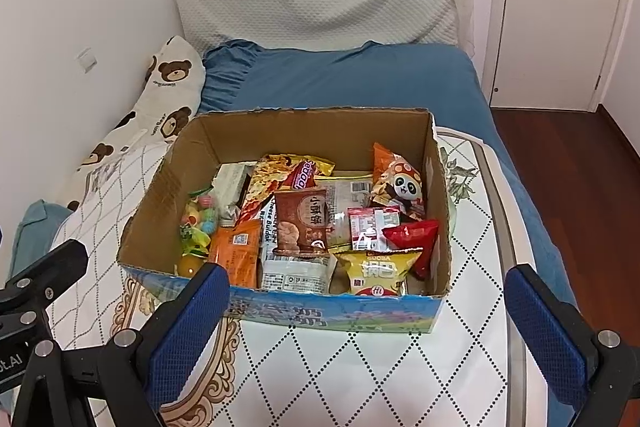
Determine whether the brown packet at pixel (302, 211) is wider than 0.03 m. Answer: Yes.
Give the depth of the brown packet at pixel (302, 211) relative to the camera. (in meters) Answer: 0.359 m.
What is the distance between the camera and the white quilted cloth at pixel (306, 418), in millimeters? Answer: 239 mm.
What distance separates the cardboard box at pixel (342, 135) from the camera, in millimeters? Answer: 403 mm.
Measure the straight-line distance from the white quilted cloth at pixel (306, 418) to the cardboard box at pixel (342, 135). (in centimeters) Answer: 31.2 cm.
